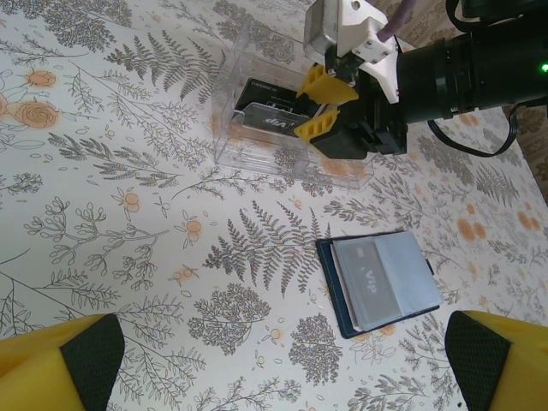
Find the left/right offset of the grey credit card seen at x=375, y=306 relative to the tips of the gripper.
right by 10.3 cm
Could you estimate how far the grey credit card seen at x=375, y=306 is from the camera?
~35.5 cm
